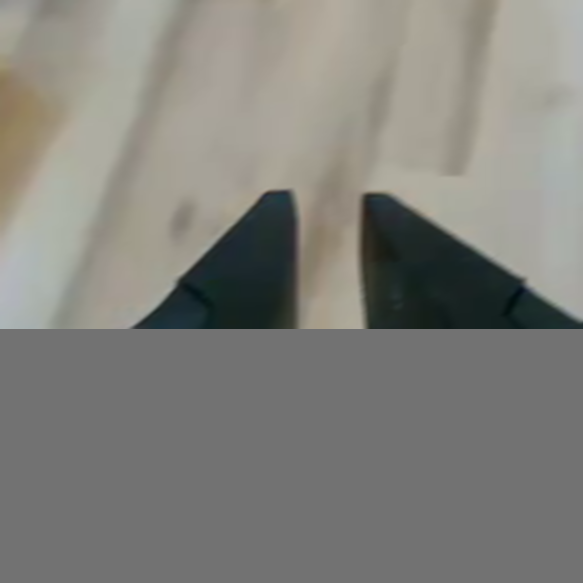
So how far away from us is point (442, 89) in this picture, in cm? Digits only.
35.1
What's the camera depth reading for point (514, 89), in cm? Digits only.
34.2
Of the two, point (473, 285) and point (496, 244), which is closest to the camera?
point (473, 285)
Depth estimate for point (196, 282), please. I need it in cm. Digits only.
7.6
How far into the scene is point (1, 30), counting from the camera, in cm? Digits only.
44.6
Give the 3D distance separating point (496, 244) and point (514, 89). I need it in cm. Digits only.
7.6
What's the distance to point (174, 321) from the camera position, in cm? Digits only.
6.8
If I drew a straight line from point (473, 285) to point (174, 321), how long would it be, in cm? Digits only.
3.1
